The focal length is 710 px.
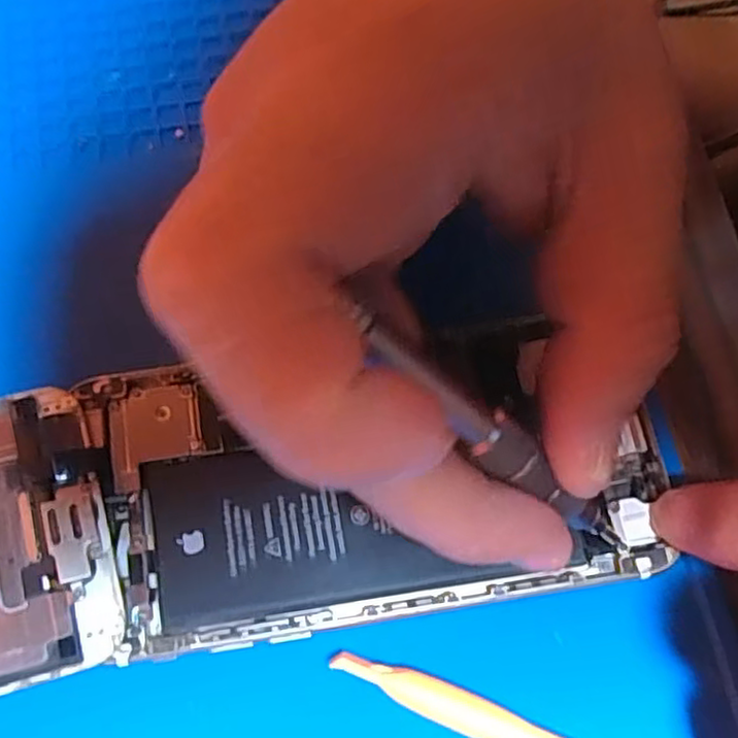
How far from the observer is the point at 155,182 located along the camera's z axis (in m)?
0.194

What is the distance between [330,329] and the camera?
83 mm

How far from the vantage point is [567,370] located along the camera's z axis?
0.399 ft

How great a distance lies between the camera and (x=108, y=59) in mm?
215

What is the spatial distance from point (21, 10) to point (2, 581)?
0.566 feet

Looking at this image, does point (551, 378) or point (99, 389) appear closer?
point (551, 378)

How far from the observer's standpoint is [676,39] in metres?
0.658

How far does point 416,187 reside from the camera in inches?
3.74

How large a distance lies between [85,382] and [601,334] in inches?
4.54

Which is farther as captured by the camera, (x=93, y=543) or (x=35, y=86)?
(x=35, y=86)

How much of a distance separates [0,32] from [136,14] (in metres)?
0.040

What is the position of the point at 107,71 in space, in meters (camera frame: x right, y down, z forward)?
(-0.077, -0.085, 0.214)

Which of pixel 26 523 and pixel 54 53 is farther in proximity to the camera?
pixel 54 53

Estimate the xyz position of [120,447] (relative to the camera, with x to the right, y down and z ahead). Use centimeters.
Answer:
(-5.8, 1.9, 16.1)

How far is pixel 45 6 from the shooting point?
0.223 m

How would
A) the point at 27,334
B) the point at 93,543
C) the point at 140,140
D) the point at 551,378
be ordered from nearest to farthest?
the point at 551,378 < the point at 93,543 < the point at 27,334 < the point at 140,140

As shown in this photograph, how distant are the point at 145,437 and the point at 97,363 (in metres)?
0.022

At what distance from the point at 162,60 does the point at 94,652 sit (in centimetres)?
16.7

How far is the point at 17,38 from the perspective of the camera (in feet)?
0.709

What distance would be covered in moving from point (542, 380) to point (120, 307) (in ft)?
0.346

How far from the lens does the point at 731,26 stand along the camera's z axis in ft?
2.222

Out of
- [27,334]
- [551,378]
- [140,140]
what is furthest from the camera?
[140,140]

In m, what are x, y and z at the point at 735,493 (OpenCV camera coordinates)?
(0.074, 0.026, 0.144)
